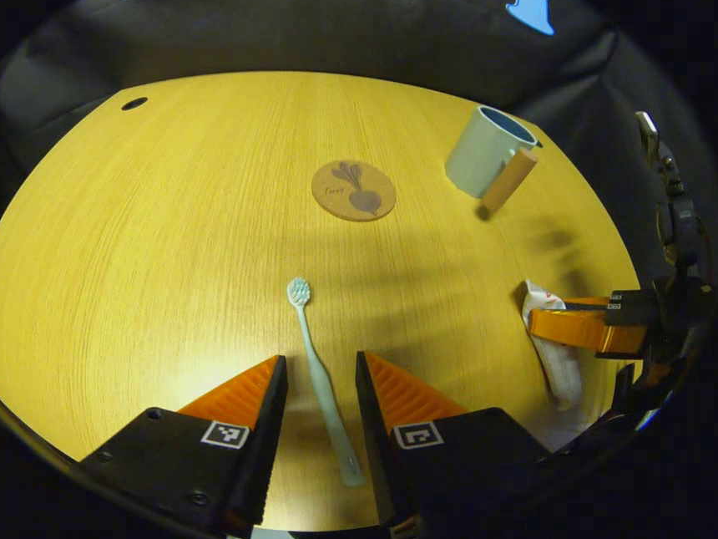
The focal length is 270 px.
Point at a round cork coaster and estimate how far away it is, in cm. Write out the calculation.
Position in the image: (353, 190)
Edge pixels: (312, 191), (396, 191)
Size in the image = 396 - 312 = 84 px
Actual size ≈ 8.4 cm
Depth = focal length * actual size / size in the image = 270 * 8.4 / 84 = 27.0 cm
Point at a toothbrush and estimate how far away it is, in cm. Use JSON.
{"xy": [318, 376], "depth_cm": 15.3}
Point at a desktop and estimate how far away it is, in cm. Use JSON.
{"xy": [143, 234], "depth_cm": 20.1}
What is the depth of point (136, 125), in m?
0.289
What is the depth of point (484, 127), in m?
0.199
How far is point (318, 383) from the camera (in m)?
0.149
